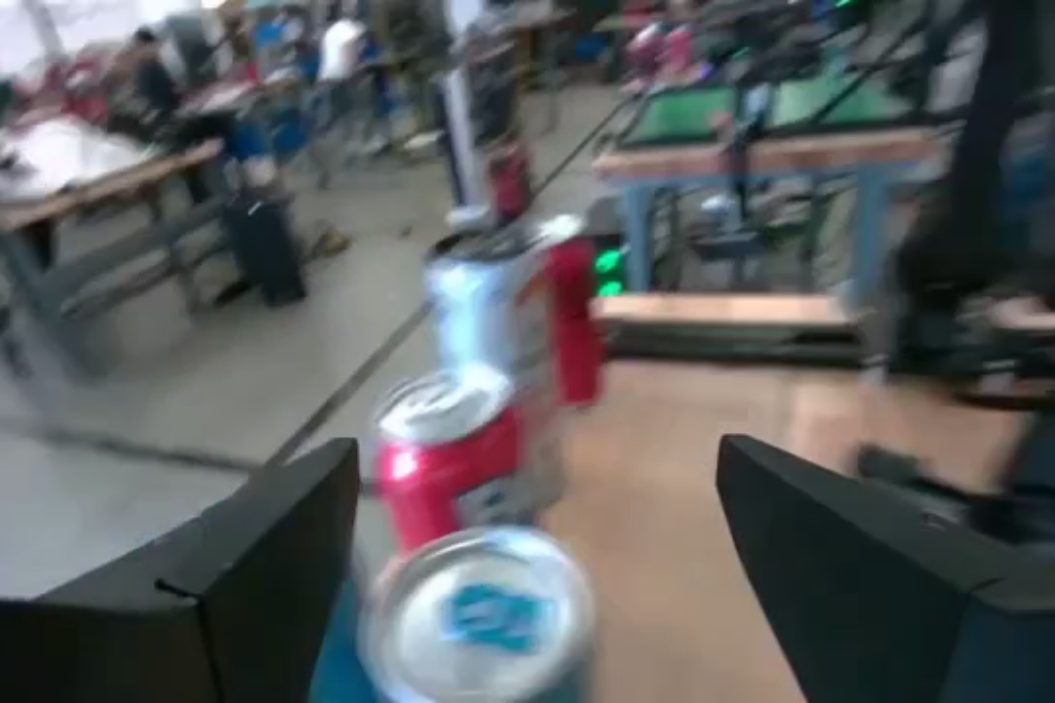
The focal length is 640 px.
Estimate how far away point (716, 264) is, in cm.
269.6
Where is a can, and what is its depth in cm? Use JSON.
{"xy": [454, 487], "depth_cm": 23.8}
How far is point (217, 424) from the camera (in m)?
2.57
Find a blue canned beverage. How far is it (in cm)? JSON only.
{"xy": [485, 270], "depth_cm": 29.8}
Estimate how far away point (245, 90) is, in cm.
429.5
